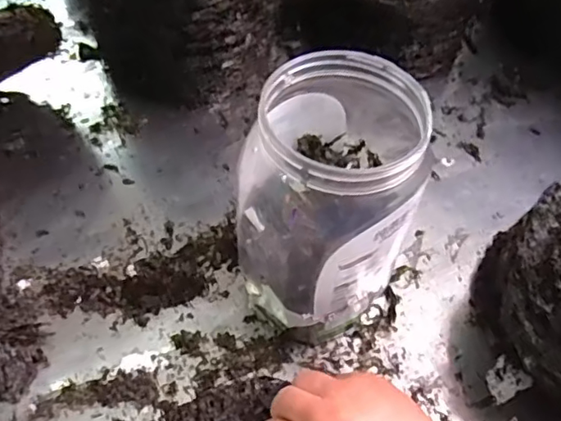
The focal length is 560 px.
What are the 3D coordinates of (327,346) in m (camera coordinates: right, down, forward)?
(0.042, 0.121, 0.483)

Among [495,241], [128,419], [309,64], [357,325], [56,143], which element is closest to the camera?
[309,64]

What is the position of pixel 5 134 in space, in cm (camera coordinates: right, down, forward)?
(-29.8, -7.9, 63.3)

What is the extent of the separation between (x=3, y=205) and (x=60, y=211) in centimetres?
5.1

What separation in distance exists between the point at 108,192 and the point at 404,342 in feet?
1.089

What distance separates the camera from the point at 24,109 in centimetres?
65.8

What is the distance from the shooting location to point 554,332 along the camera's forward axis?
0.402 meters

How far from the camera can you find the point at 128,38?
61.3 cm

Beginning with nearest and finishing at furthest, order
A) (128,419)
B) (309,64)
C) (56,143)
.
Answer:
(309,64) → (128,419) → (56,143)

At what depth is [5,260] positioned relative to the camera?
523 millimetres

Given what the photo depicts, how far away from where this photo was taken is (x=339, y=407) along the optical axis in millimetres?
320

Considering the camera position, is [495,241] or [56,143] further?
[56,143]

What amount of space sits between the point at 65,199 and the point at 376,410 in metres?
0.394

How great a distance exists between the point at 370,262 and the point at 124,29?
0.374 metres

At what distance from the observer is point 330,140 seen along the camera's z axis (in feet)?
1.520

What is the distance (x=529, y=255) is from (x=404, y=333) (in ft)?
0.423

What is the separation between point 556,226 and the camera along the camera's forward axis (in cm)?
44.6

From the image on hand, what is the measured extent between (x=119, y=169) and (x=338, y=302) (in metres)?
0.298

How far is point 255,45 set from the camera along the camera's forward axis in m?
0.658

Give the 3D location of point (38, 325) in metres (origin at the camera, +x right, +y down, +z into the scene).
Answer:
(-0.208, 0.100, 0.480)

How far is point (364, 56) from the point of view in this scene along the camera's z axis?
1.275ft

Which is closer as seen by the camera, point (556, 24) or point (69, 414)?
point (69, 414)

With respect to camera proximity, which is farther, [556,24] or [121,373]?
[556,24]
